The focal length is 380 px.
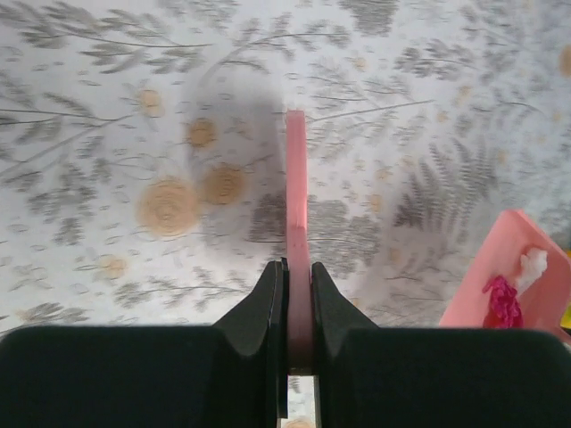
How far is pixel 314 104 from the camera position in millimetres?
301

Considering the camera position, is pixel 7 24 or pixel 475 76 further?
pixel 475 76

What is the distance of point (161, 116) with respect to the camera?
0.25m

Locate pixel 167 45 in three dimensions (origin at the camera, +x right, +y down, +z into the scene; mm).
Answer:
(-75, -107, 247)

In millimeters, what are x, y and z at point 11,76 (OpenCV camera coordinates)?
(-148, -75, 215)

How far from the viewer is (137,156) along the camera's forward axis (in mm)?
249

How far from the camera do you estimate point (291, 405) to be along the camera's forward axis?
1.102 feet

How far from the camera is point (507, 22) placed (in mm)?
388

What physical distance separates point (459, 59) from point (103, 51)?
12.28 inches

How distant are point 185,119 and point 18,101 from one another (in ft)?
0.30

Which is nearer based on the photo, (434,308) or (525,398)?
(525,398)

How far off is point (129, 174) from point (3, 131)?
67 millimetres

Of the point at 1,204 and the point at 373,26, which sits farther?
the point at 373,26

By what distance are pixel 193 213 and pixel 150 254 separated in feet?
0.13

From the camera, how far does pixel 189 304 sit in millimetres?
280

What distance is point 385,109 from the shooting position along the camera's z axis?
33.3 centimetres

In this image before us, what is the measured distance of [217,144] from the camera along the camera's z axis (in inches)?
10.67

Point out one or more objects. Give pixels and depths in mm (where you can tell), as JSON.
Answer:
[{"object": "flat pink sweeper blade", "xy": [296, 195]}, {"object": "white scrap", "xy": [533, 265], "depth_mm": 292}]
